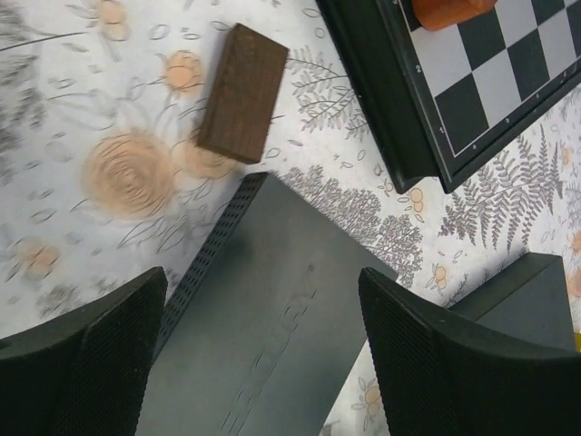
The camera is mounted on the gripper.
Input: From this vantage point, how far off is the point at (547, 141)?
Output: 33.4 centimetres
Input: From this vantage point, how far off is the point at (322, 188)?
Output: 22.4 centimetres
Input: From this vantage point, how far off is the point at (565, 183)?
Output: 35.1 centimetres
